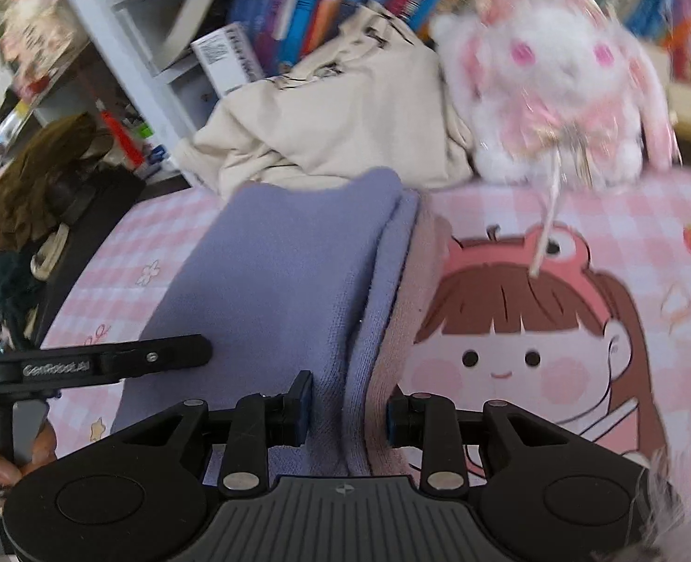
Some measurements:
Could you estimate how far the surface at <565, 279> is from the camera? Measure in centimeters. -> 19.4
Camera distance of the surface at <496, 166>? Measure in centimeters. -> 24.9
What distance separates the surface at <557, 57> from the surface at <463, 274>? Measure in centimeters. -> 16.8
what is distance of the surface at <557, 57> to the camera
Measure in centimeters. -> 16.3
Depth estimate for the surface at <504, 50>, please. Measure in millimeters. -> 183
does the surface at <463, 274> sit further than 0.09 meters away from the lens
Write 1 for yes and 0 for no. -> 1
